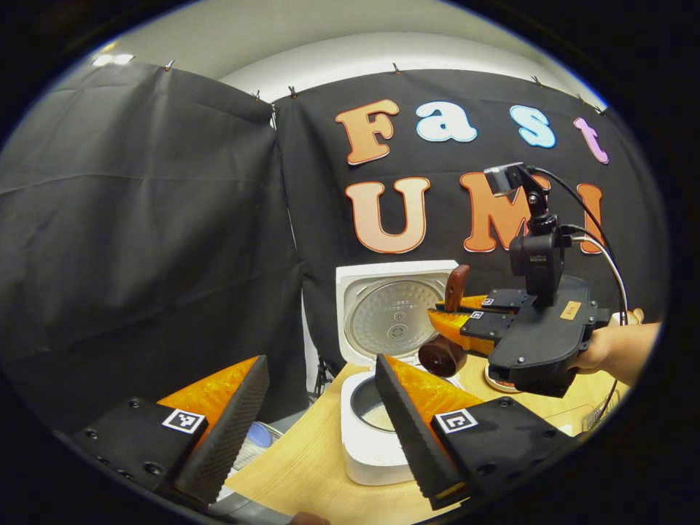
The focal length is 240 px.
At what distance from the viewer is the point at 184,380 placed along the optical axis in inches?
19.13

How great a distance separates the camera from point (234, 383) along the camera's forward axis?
9.8 cm

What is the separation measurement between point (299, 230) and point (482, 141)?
0.939 meters

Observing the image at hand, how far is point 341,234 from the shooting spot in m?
1.036

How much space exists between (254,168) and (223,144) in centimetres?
19.2

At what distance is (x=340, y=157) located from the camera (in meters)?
0.946

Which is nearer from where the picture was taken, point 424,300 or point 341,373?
point 424,300

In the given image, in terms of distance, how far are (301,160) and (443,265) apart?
92.1 centimetres

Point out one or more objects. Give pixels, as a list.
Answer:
- open rice cooker [372,445]

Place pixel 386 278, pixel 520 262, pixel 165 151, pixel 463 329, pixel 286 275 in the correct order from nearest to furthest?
pixel 520 262, pixel 463 329, pixel 386 278, pixel 165 151, pixel 286 275

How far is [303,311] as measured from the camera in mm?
1170

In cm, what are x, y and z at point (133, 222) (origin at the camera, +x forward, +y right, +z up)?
(40.1, -55.7, 12.6)

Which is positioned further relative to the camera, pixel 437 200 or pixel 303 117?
pixel 303 117

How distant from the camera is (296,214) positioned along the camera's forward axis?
1081 mm

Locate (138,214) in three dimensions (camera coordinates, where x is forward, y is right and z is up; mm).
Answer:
(418, -554, 153)

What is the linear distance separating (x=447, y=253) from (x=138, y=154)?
1.106 meters

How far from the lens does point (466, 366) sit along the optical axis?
62.9 cm

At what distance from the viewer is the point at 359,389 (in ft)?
1.262
